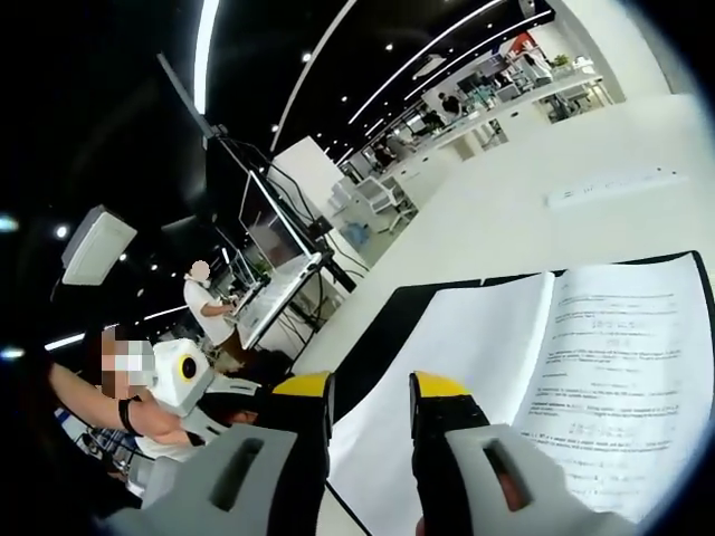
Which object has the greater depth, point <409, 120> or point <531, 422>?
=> point <409, 120>
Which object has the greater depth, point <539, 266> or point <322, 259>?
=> point <322, 259>
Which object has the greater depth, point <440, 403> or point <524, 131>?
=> point <524, 131>
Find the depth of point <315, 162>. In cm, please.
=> 427.0 centimeters
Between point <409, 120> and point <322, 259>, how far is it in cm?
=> 539.2 centimeters
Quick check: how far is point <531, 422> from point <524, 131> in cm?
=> 228.7 centimeters
